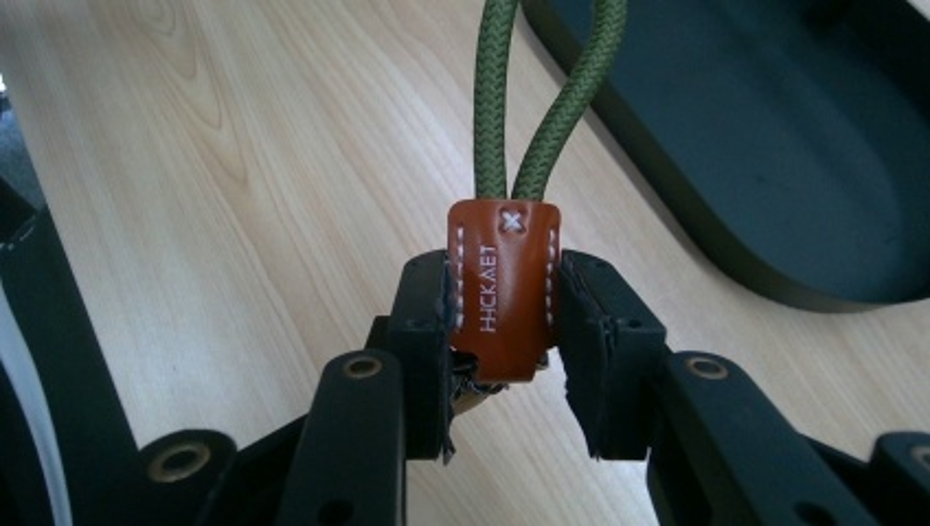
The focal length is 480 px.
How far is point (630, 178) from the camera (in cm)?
25.1
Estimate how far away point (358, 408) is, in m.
0.058
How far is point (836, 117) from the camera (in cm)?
25.6
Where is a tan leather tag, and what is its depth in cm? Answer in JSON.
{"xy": [501, 231], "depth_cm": 8.5}
